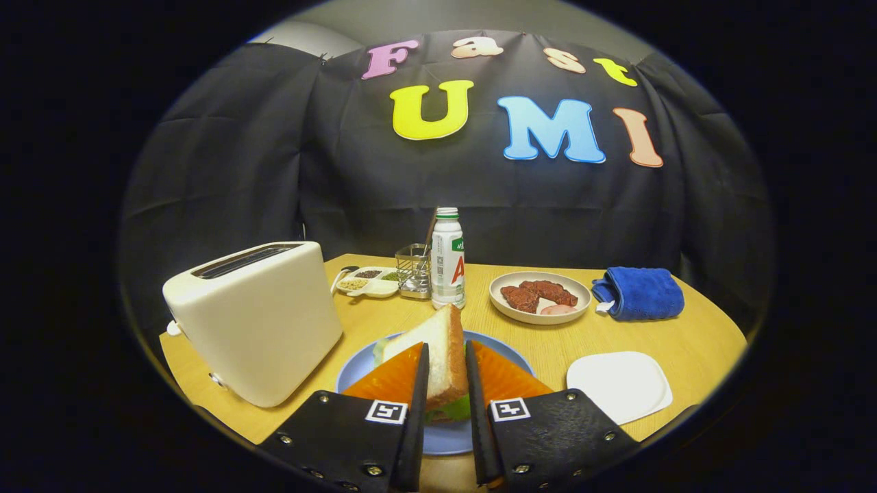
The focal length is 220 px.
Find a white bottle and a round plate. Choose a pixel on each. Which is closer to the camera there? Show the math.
White bottle: at (446, 254), depth ≈ 37.2 cm
Round plate: at (516, 278), depth ≈ 49.2 cm
Comparison: 37.2 < 49.2
Closer to the camera: white bottle
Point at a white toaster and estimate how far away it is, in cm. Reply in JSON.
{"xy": [284, 320], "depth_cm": 17.0}
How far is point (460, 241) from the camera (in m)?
0.38
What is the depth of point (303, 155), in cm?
73.9
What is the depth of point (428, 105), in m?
0.63
